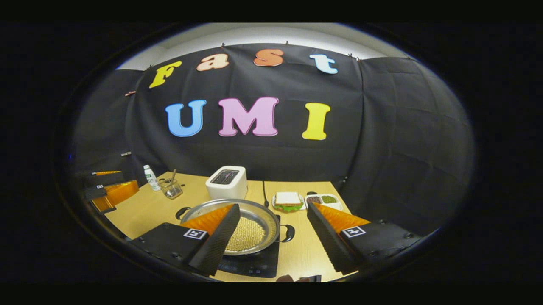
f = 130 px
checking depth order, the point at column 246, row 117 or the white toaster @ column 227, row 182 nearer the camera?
The closer one is the white toaster @ column 227, row 182.
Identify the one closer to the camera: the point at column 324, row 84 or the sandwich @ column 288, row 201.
The sandwich @ column 288, row 201.
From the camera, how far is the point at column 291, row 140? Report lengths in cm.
It's roughly 72.5 centimeters from the lens.
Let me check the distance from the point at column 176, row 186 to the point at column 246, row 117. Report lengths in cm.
~57.9 centimeters
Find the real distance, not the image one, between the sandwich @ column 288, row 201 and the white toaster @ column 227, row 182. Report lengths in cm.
24.6 centimeters or so.
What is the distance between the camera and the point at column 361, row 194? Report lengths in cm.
Its depth is about 76.9 centimeters.
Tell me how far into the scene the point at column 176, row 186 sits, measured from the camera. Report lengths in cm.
52.4 centimeters, roughly.
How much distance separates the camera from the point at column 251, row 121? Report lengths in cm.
Estimated at 67.1 centimeters.
